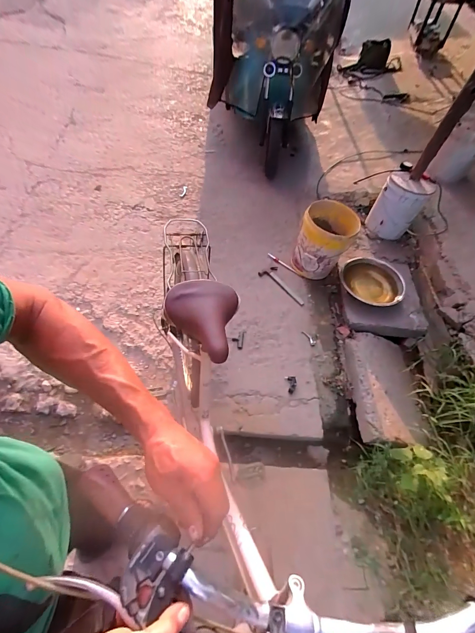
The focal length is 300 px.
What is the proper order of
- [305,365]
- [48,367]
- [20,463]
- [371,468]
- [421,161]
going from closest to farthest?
[48,367], [20,463], [371,468], [305,365], [421,161]

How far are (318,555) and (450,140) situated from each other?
259.6 centimetres

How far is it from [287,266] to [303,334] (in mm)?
519

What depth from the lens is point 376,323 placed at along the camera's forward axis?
176.3 centimetres

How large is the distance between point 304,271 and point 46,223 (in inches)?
68.60

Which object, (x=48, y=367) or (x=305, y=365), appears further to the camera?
(x=305, y=365)

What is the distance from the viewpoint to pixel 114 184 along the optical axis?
2.309 meters

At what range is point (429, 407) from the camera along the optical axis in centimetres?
160.3

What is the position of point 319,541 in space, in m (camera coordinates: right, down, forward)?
(0.320, 0.881, 1.189)

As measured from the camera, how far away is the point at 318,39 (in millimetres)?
1832

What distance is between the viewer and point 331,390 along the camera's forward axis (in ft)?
5.029

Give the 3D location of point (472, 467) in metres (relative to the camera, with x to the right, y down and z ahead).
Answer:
(0.969, 0.623, 1.251)

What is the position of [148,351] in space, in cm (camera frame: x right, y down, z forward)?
(-45.9, 18.0, 156.8)

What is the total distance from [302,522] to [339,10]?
252.4 cm

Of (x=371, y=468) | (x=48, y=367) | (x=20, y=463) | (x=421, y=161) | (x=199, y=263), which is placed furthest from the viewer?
(x=421, y=161)

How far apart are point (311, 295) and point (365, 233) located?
0.741 metres

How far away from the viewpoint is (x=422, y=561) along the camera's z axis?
112.4 centimetres

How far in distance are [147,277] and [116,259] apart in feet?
0.835

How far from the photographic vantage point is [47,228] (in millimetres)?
2012

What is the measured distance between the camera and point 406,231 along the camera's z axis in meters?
2.153

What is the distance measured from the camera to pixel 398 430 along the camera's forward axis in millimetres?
1488

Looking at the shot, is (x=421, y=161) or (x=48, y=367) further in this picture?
(x=421, y=161)
